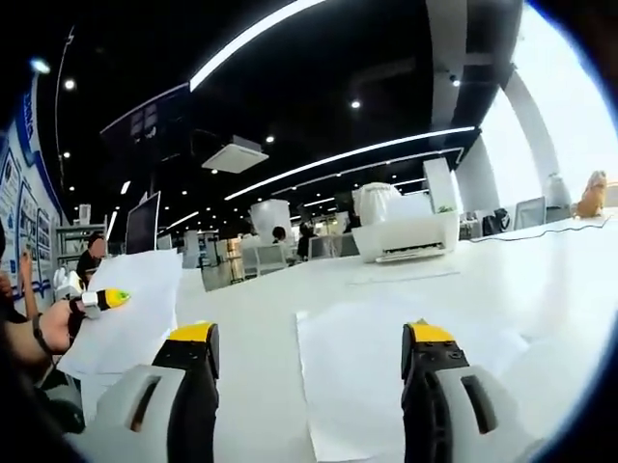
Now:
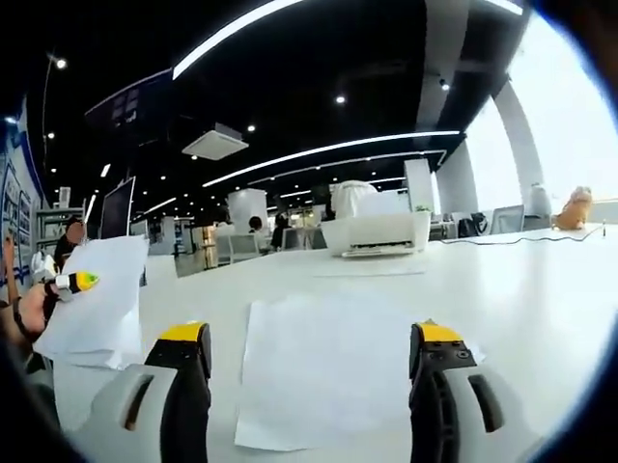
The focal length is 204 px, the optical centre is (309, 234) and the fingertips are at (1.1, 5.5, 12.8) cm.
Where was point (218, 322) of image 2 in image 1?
[260, 335]
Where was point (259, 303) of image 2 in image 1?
[303, 314]
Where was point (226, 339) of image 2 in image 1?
[274, 353]
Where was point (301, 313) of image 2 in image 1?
[349, 321]
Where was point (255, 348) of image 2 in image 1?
[310, 362]
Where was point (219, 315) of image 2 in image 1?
[261, 328]
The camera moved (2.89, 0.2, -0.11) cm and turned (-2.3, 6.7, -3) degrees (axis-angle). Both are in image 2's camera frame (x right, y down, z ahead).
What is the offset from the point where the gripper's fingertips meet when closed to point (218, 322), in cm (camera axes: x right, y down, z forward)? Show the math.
Match in image 1: (260, 335)
Lens distortion: too large to triangulate
Depth by eye ≈ 25.7 cm
Right of the camera ≈ -13.3 cm
Down from the camera ≈ 12.9 cm
From the fingertips = (right, down, depth) - fingertips = (-13.3, 12.9, 25.7) - (1.1, 5.5, 12.8) = (-14.4, 7.4, 12.9) cm
Between the fingers? no
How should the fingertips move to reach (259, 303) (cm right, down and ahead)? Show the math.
Match in image 1: (303, 314)
Lens distortion: too large to triangulate
Depth by eye ≈ 34.2 cm
Right of the camera ≈ -9.0 cm
Down from the camera ≈ 12.3 cm
From the fingertips = (right, down, depth) - fingertips = (-9.0, 12.3, 34.2) - (1.1, 5.5, 12.8) = (-10.1, 6.8, 21.4) cm
Between the fingers? no
